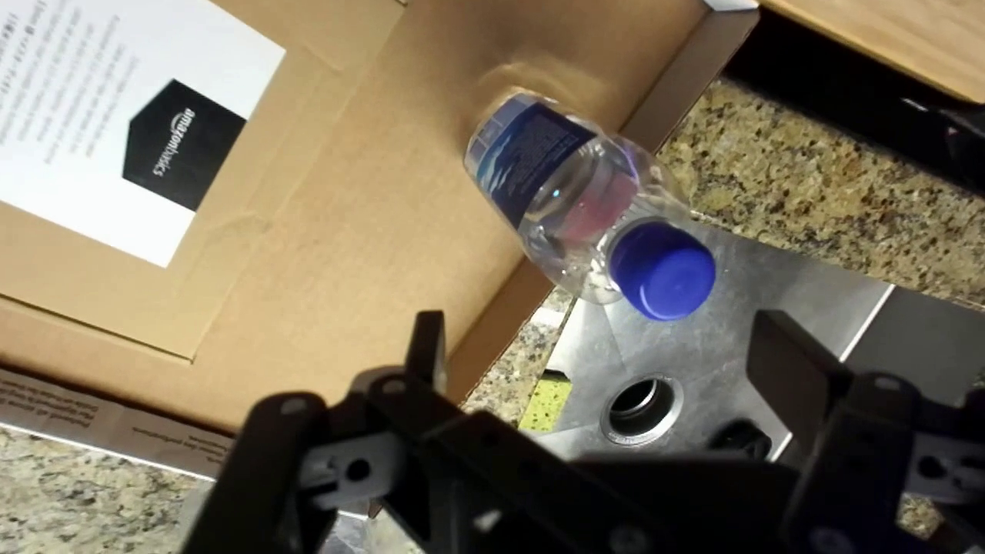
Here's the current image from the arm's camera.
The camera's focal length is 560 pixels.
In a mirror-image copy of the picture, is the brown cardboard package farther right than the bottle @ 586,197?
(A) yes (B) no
(A)
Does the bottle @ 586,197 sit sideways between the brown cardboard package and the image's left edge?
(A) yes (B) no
(B)
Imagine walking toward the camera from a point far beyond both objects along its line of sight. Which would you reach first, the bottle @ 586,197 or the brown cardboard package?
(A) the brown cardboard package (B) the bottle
(A)
